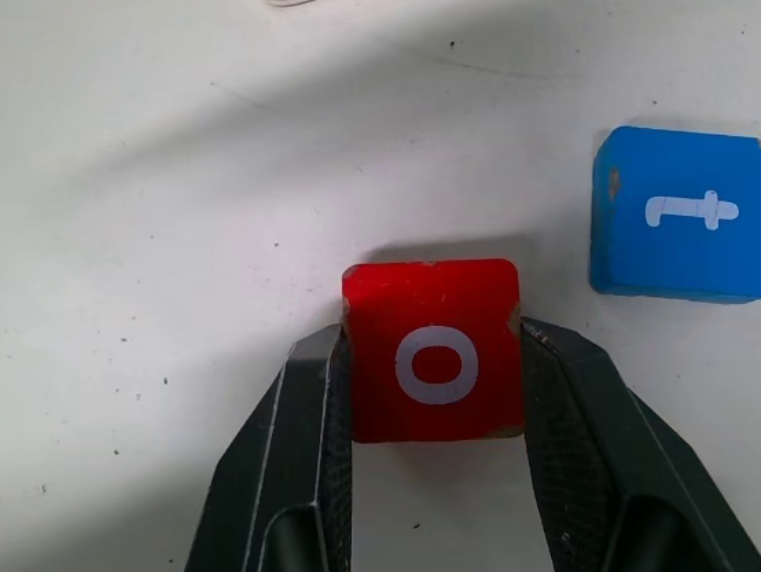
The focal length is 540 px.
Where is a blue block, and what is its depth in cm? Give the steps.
Pixel: (683, 216)
Edge pixels: (681, 297), (693, 134)
Size in the image = √((693 - 681)² + (297 - 134)²) = 163 px
Physical size ≈ 3.2 cm
Depth = focal length × physical size / size in the image = 540 × 3.2 / 163 = 10.6 cm
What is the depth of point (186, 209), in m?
0.111
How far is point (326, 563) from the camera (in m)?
0.063
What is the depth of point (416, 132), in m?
0.114
